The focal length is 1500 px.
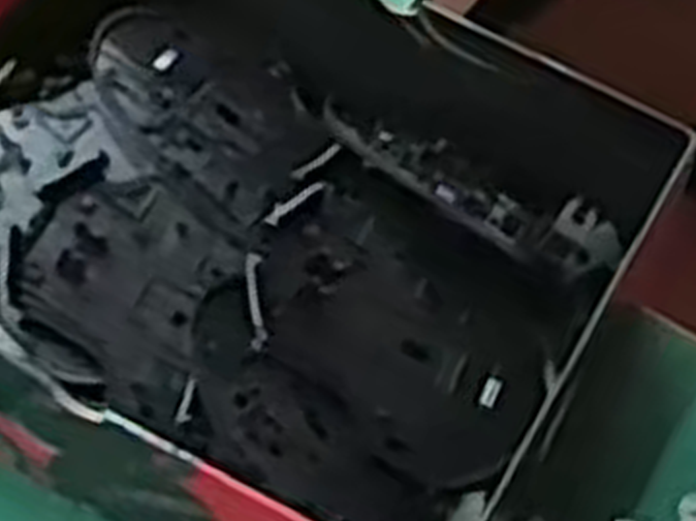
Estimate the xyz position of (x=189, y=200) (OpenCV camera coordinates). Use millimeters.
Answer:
(-56, -21, 529)

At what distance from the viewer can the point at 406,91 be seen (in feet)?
1.749

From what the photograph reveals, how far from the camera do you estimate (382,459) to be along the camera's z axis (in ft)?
1.580

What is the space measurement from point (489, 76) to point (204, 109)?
4.20 inches

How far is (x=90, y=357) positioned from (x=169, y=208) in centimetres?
5.9

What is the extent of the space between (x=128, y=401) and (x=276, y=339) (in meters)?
0.059

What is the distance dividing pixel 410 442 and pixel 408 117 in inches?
4.76

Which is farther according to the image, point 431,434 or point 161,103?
point 161,103

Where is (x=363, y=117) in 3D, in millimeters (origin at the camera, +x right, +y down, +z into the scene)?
(6, -52, 539)

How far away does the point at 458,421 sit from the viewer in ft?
1.632

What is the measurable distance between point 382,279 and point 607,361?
93 millimetres

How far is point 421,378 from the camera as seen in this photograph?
19.74 inches

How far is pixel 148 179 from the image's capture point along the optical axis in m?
0.529

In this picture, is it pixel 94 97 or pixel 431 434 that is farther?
pixel 94 97

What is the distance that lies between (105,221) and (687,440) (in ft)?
0.717

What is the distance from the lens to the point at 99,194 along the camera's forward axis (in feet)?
1.703

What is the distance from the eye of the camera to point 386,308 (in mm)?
508

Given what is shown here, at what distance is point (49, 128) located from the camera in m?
0.534

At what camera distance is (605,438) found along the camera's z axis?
1.730 feet

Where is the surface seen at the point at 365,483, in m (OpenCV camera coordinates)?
(0.006, 0.071, 0.475)
